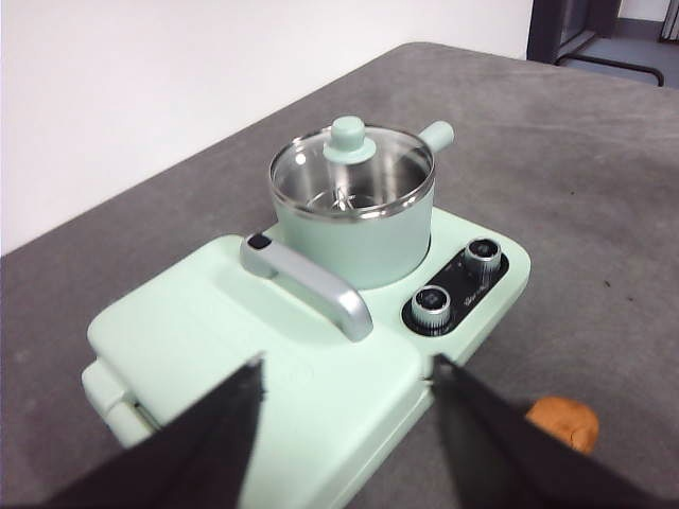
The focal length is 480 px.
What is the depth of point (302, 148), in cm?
48.7
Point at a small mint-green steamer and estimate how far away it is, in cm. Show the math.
Location: (357, 228)
Edge pixels: (272, 195), (431, 208)
Size in the image = √((431 − 272)² + (208 − 195)²) = 160 px
Actual size ≈ 14.5 cm
Depth = focal length × actual size / size in the image = 480 × 14.5 / 160 = 43.5 cm
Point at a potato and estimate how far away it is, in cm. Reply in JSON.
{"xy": [562, 420], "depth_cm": 37.6}
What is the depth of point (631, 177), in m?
0.646
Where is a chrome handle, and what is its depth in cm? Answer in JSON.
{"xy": [307, 284], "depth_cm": 37.6}
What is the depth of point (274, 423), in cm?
32.8
